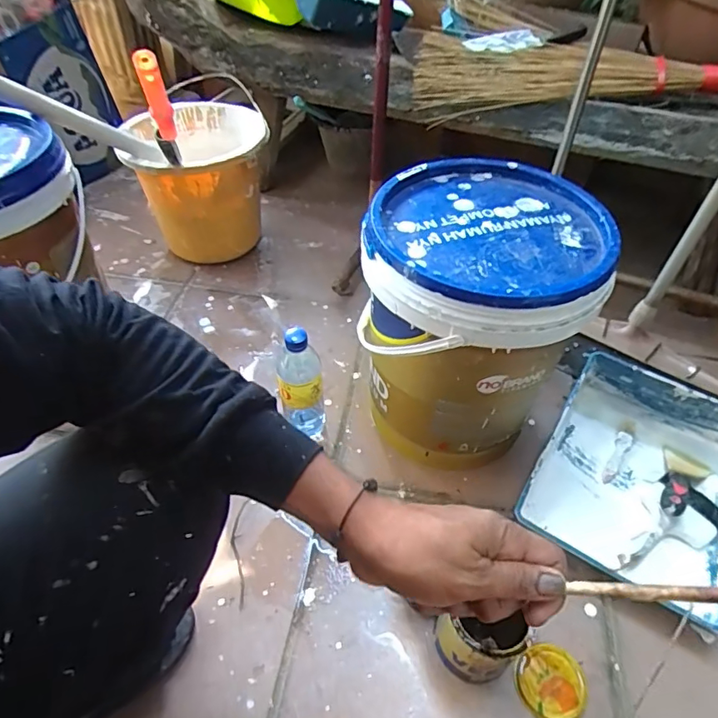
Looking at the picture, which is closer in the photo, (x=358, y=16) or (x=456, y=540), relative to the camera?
(x=456, y=540)

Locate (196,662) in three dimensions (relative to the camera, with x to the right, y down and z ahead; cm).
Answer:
(-19.9, 37.0, 62.6)

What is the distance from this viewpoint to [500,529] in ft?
1.069

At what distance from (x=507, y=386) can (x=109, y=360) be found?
0.476m

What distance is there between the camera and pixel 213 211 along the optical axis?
104.8cm

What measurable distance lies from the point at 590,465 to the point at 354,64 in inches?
36.06

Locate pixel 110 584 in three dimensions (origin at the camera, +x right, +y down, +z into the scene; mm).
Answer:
(-171, 155, 354)

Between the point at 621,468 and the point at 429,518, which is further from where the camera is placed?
the point at 621,468

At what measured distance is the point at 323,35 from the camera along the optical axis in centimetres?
118.0

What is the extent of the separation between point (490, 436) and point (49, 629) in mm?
564

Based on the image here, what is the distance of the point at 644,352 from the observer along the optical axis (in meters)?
0.920

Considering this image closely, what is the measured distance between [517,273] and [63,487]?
1.579ft

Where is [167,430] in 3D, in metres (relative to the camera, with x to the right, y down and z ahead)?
(-0.125, 0.046, 0.333)

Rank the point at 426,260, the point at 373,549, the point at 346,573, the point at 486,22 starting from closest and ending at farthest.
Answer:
1. the point at 373,549
2. the point at 426,260
3. the point at 346,573
4. the point at 486,22

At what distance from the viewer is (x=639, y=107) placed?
0.918 metres

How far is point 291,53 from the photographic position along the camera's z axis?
3.789ft

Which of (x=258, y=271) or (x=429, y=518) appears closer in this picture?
(x=429, y=518)

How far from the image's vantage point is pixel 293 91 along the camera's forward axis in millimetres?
1120

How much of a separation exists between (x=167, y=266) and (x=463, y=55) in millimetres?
749

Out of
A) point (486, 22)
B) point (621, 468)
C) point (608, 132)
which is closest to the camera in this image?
point (621, 468)

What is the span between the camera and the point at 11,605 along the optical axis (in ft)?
1.124

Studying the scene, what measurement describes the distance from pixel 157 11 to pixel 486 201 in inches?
45.23

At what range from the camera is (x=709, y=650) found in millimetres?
653
